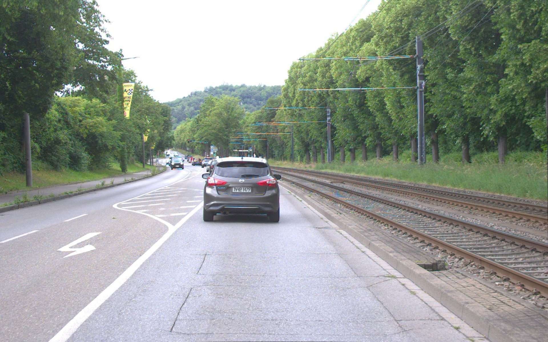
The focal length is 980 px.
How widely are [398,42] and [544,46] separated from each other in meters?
27.6

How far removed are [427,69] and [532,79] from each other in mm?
18221

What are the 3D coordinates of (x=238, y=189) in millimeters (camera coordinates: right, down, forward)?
(-741, 487, 21622)

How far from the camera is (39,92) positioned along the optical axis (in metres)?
40.8

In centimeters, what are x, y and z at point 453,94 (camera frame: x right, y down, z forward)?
(1092, -438, 5881)

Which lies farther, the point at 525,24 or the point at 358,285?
the point at 525,24

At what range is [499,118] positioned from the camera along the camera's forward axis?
50495mm

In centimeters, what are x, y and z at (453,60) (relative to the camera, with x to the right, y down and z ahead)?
(1085, -637, 5839)

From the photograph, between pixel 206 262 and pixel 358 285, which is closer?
pixel 358 285

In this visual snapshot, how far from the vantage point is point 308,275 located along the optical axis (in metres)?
12.7

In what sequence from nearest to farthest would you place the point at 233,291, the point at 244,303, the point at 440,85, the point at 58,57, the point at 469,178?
the point at 244,303
the point at 233,291
the point at 58,57
the point at 469,178
the point at 440,85

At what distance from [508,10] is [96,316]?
41112 mm

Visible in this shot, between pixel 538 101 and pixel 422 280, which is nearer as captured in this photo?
pixel 422 280

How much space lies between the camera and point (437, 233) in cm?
2102

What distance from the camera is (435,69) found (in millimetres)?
60251

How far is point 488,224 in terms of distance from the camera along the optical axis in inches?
885

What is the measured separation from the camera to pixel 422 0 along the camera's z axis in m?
57.5

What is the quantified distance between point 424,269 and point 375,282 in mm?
673

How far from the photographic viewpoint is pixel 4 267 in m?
13.5

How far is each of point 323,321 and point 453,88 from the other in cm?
5197

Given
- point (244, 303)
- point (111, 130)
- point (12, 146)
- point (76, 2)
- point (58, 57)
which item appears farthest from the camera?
point (111, 130)

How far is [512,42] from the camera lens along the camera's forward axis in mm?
50021

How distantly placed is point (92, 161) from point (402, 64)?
934 inches
